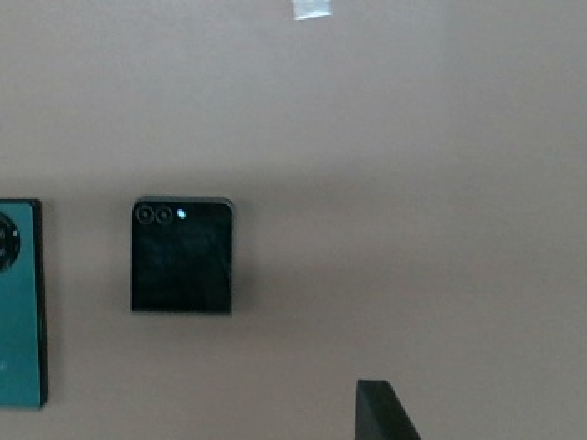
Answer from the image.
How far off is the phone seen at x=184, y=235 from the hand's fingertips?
Approx. 28.6cm

